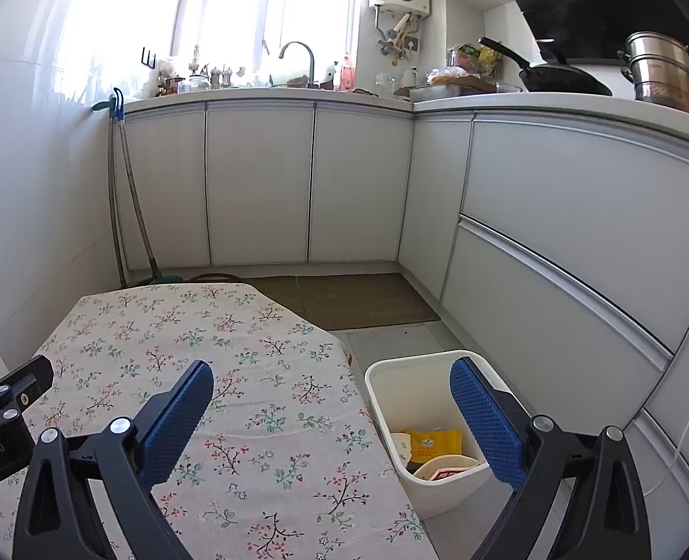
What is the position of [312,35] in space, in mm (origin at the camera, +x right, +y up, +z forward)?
(-167, 1448, 1300)

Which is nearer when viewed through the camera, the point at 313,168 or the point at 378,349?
the point at 378,349

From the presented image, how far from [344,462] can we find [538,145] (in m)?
0.721

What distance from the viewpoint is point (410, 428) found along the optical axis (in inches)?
21.24

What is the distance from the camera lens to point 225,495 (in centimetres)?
23.4

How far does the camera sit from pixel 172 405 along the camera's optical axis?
7.4 centimetres

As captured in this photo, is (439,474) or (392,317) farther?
(392,317)

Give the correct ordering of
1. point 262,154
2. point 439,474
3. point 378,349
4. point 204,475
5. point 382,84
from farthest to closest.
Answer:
point 382,84, point 262,154, point 378,349, point 439,474, point 204,475

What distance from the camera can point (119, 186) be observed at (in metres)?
0.869

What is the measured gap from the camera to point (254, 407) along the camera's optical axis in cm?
35.5

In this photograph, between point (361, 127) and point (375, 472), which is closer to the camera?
point (375, 472)

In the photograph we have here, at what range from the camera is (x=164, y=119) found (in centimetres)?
82.4

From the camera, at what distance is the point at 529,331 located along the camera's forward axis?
60.1 cm

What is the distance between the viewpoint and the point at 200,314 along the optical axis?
1.700 ft

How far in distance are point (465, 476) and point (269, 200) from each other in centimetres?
106.2

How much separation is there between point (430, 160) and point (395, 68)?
2.963ft

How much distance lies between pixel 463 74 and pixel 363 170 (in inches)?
22.39

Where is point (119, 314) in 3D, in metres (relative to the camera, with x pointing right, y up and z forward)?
(-0.457, -0.069, 0.472)

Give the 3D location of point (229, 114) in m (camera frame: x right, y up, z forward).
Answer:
(-0.410, 0.604, 0.893)

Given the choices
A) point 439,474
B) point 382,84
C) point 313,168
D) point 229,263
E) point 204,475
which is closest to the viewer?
point 204,475

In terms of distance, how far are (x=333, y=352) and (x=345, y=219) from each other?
80.5 cm

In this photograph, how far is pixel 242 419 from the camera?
1.092 ft

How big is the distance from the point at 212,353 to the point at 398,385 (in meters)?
0.313
